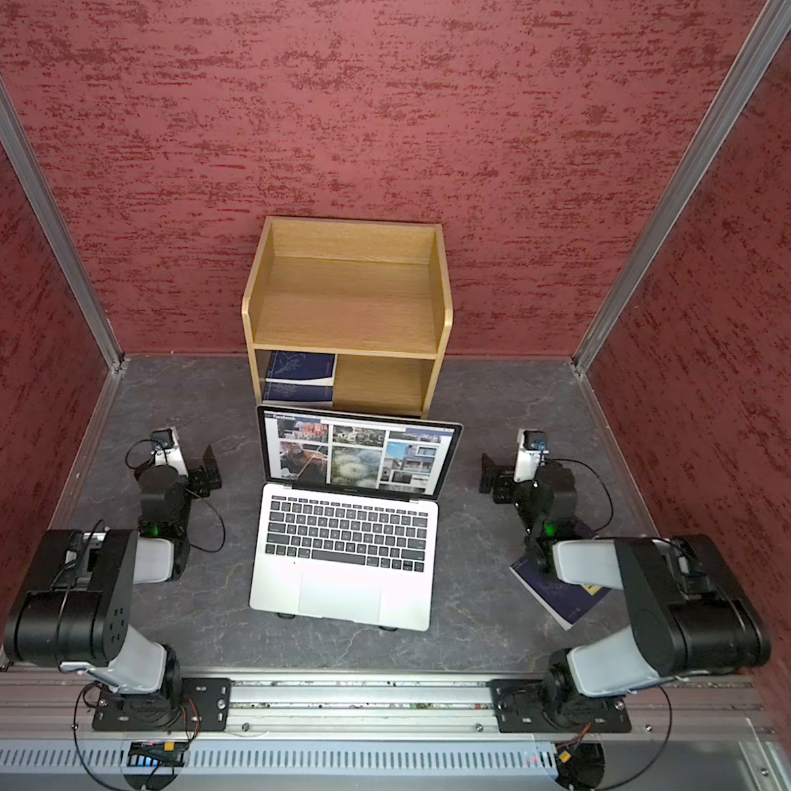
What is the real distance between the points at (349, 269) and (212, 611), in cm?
66.6
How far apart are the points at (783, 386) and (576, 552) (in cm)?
41.9
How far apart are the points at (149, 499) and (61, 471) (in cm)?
45.6
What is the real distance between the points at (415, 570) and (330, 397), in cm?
33.8
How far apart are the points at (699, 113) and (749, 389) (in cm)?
47.6
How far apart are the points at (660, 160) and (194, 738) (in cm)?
125.0
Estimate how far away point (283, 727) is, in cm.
75.6
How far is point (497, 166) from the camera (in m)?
0.90
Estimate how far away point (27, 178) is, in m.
0.89
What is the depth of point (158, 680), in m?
0.64
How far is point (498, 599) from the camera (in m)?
0.87
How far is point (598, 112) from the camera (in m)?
0.83
